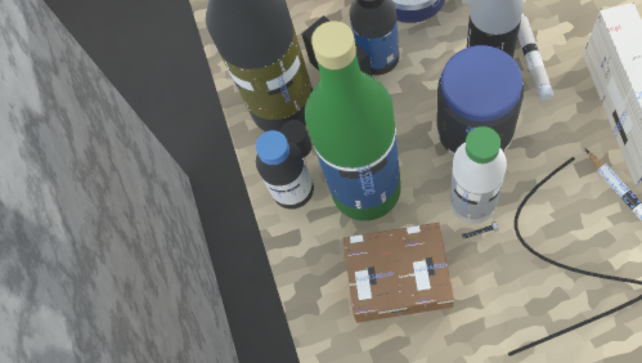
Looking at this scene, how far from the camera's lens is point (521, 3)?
2.353ft

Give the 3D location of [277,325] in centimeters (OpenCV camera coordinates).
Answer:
(-9.8, 32.7, 171.5)

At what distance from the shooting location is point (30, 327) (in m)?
0.754

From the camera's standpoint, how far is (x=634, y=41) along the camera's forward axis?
71.5cm

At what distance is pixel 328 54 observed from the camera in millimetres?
514

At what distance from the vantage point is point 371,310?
2.336ft

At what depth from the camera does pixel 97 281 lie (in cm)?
98.2

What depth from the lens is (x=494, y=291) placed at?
2.422 ft

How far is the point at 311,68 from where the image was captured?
85.8 cm

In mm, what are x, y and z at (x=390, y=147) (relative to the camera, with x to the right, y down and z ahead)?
(62, -30, 649)

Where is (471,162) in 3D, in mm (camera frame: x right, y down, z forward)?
(134, -17, 647)

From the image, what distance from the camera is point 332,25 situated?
0.523m
